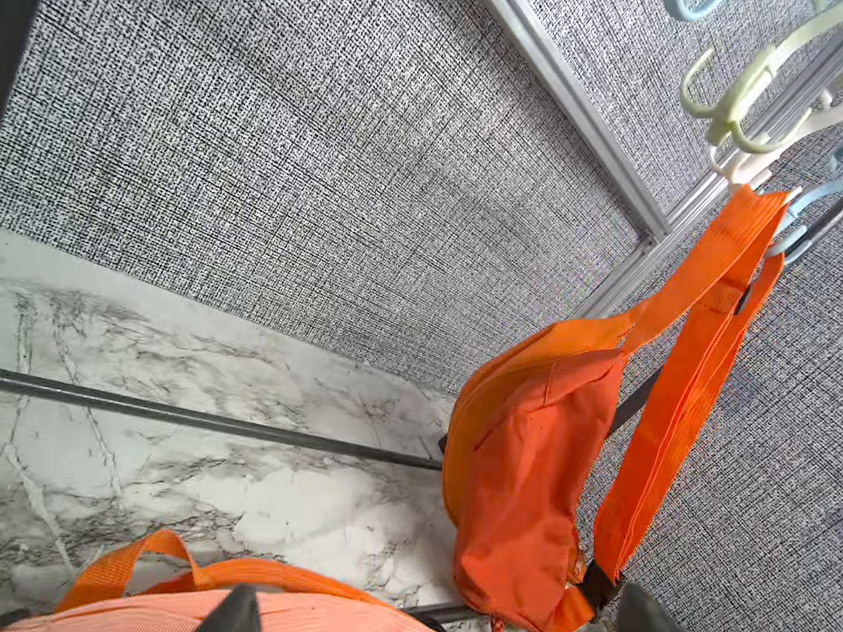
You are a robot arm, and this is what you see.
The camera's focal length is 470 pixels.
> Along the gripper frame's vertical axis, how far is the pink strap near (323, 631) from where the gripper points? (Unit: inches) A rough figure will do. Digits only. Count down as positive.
9
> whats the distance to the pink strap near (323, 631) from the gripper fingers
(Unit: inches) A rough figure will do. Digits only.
10
